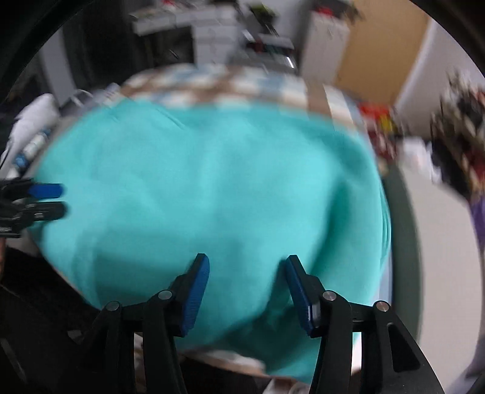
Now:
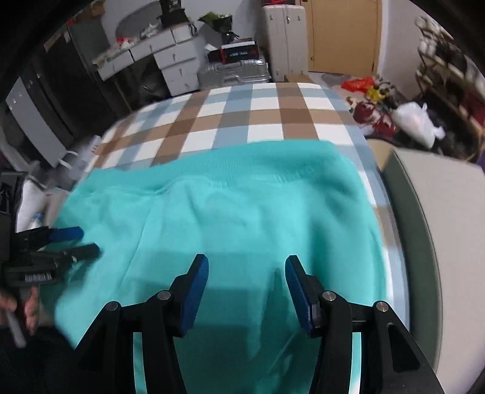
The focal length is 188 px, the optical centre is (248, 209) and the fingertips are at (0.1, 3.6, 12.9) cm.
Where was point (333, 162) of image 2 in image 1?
[356, 149]
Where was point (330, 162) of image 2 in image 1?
[353, 149]
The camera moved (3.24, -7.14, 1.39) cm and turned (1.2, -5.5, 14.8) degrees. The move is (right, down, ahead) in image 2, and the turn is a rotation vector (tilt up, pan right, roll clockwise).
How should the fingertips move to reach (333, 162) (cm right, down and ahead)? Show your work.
Same point in image 1: (356, 149)
Lens distortion: too large to triangulate
Estimated depth ~ 17.2 cm
Right of the camera ~ 8.7 cm
Down from the camera ~ -4.8 cm
Offset = (right, down, depth) - fingertips = (8.7, -4.8, 17.2) - (0.1, 3.6, 12.9) = (8.6, -8.4, 4.3) cm
Would closing now pinch that exact spot? no
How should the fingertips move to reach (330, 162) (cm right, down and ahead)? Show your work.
Same point in image 1: (353, 149)
Lens distortion: too large to triangulate
Estimated depth ~ 17.4 cm
Right of the camera ~ 8.4 cm
Down from the camera ~ -4.8 cm
Offset = (right, down, depth) - fingertips = (8.4, -4.8, 17.4) - (0.1, 3.6, 12.9) = (8.3, -8.4, 4.5) cm
Would closing now pinch that exact spot? no
